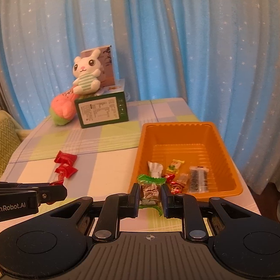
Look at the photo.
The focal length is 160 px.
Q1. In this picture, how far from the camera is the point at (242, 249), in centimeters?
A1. About 4 cm

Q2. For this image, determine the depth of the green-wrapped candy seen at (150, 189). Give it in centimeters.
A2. About 13 cm

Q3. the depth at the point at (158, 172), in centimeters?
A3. About 37 cm

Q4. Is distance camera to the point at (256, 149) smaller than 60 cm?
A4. No

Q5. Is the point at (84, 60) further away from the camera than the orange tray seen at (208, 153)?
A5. Yes

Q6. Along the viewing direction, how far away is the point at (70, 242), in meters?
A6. About 0.05 m

